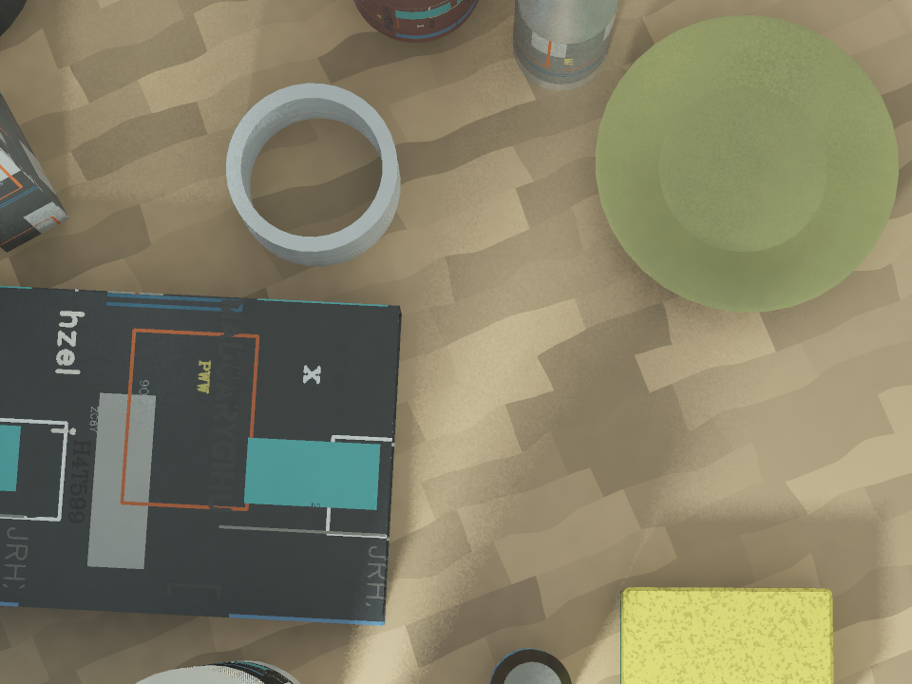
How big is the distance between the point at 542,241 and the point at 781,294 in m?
0.134

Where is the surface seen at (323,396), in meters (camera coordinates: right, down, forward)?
(-0.071, 0.029, 1.168)

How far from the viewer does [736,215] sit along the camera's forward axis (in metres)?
1.208

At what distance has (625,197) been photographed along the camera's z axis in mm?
1199

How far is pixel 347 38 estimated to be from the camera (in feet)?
4.026

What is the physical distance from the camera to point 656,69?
3.956 feet

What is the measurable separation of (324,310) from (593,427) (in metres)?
0.161

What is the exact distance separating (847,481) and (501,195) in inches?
9.72

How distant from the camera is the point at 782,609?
115.3cm

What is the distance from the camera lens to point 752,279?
1.194 meters

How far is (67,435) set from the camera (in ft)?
3.826

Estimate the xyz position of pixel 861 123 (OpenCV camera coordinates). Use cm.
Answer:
(22.3, -12.0, 120.3)

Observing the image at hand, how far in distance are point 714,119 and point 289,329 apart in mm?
264

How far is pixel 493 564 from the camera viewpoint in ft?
3.899

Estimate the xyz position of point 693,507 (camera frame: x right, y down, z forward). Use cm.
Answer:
(13.0, 9.0, 119.1)

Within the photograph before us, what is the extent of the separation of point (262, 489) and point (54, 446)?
114 millimetres

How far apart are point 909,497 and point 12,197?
50.5 cm

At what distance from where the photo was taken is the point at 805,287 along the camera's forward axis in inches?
46.75
